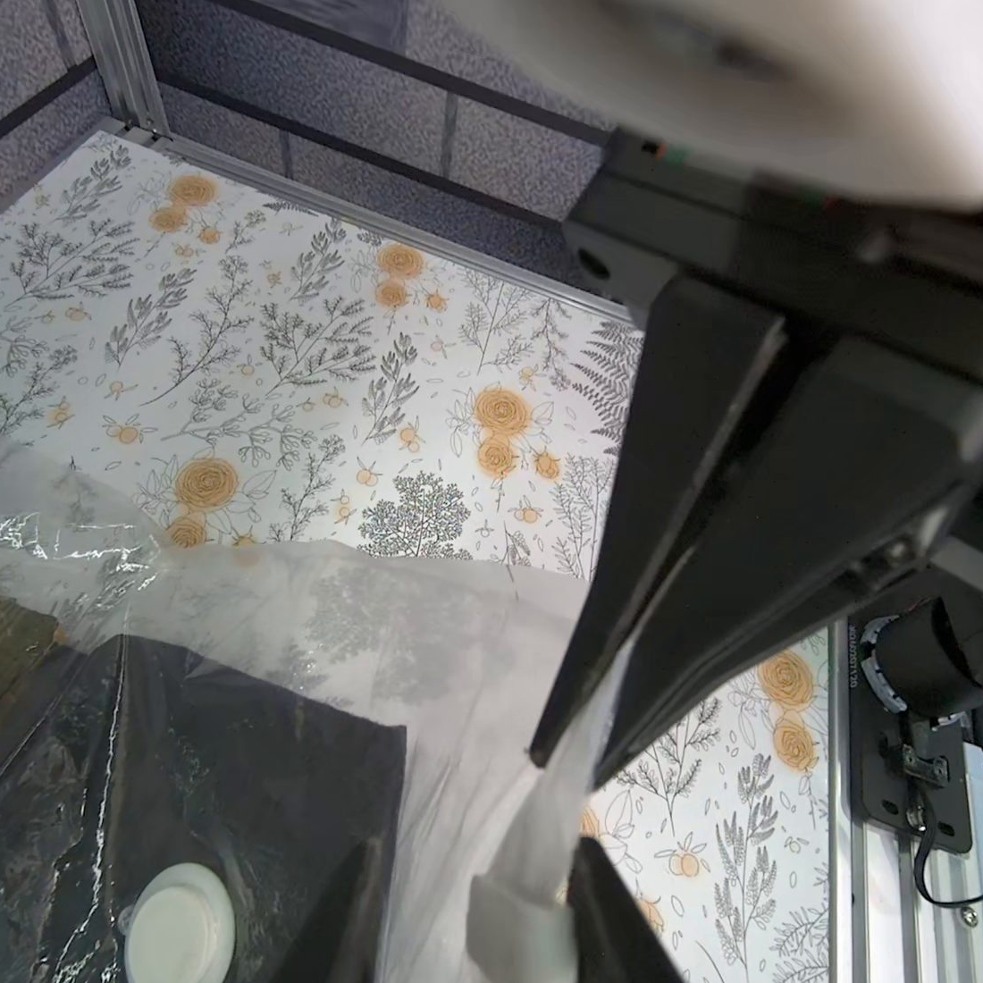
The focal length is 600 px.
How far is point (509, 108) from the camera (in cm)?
51.6
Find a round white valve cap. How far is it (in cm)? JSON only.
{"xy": [183, 911], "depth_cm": 26.1}
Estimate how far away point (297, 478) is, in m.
0.414
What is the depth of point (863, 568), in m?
0.089
